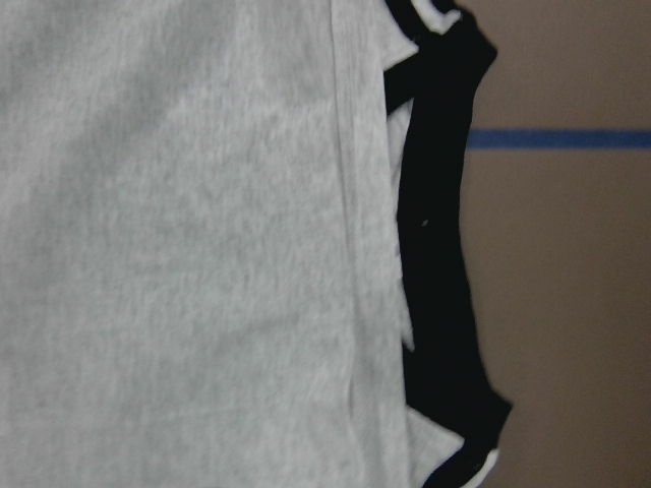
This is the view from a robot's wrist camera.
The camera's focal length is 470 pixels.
How far is the point at [473, 190] from where the picture was taken? (in metres) 0.221 m.
In this picture, how far from the camera is the point at [524, 334]? (in metres) 0.221 m.
Tell me the distance from the viewpoint to the point at [193, 466]. (in metres) 0.197 m.
Report the point-to-point distance between the point at [473, 190] and the point at [89, 331]. (in metres) 0.181 m.
How far is the point at [389, 262] located from the point at [57, 160]? (in metres) 0.148 m.
Does the point at [644, 52] lie farther from the camera than the point at [57, 160]? Yes.
